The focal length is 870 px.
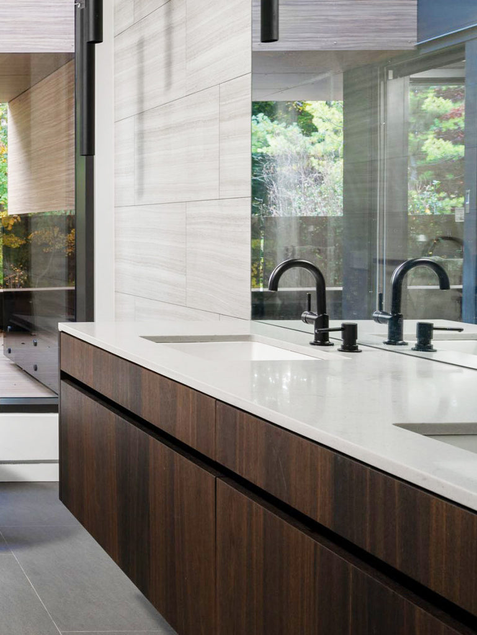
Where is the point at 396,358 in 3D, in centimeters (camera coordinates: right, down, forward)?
(36, 9, 199)

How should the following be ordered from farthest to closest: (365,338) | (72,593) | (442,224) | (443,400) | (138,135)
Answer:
(138,135) > (72,593) > (365,338) > (442,224) > (443,400)

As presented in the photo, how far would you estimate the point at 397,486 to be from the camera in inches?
41.1

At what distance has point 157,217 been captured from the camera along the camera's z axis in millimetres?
3725

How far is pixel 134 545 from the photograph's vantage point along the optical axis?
83.7 inches

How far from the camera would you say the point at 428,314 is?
1.91m

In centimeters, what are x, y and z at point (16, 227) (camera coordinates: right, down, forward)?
(-108, -44, 427)

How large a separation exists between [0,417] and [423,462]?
349 centimetres

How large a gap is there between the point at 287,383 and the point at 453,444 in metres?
0.41

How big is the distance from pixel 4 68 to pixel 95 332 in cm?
209

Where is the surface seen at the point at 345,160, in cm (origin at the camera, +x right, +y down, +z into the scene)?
(28, -41, 231)

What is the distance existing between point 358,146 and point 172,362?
756 millimetres

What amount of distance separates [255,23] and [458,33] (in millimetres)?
1258

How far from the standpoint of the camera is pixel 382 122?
6.86ft

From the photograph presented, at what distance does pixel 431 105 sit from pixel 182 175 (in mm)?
1751

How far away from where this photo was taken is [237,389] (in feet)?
5.10

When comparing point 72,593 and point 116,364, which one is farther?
point 72,593

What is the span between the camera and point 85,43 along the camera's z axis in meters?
3.18

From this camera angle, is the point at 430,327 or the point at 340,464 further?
the point at 430,327

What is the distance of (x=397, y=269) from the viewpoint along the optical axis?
202 cm

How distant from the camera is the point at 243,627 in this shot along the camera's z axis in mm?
1503

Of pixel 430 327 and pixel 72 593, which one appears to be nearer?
pixel 430 327

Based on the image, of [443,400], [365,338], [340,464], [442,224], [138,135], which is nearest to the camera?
[340,464]
